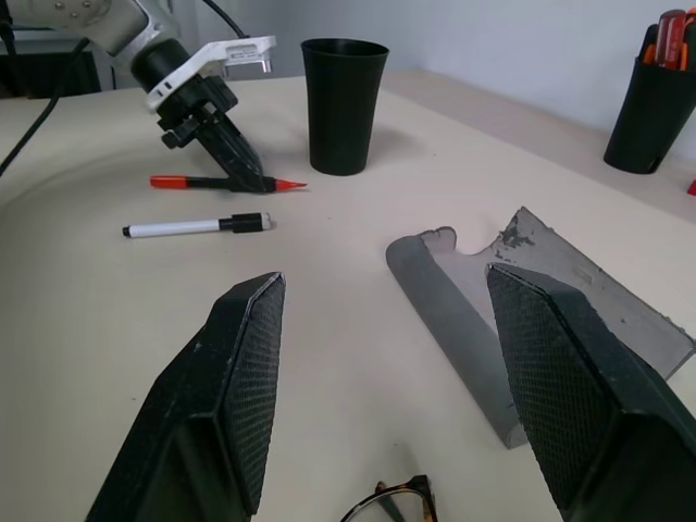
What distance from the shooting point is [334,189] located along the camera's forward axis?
405mm

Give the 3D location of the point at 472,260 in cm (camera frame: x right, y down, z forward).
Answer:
(9.4, 0.0, 32.2)

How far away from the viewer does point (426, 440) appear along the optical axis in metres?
0.20

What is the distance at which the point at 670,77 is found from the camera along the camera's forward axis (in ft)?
1.44

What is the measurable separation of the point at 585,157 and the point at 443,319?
0.41 m

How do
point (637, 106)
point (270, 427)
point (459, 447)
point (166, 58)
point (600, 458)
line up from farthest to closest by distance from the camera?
1. point (637, 106)
2. point (166, 58)
3. point (459, 447)
4. point (270, 427)
5. point (600, 458)

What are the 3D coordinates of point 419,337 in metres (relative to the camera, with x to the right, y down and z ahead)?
(0.043, 0.047, 0.258)

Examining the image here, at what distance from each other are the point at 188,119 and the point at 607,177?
1.451ft

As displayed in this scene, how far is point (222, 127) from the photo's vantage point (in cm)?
35.7

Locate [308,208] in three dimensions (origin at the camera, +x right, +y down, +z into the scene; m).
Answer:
(-0.033, -0.045, 0.373)

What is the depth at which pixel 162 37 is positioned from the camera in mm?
332

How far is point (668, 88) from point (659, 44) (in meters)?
0.05

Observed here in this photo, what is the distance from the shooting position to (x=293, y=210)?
36.8cm

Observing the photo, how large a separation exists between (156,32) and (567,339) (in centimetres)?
36.9

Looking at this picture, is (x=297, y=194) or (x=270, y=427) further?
(x=297, y=194)

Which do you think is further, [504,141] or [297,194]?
[504,141]

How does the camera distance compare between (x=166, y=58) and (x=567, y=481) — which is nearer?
(x=567, y=481)

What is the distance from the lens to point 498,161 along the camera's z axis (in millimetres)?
493

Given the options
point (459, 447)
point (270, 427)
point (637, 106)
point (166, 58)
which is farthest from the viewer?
point (637, 106)

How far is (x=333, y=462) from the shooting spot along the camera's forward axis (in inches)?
7.52

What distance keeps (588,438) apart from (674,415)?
0.037 feet

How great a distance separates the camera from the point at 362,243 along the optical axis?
33.5cm

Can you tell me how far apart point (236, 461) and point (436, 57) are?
88.7 centimetres
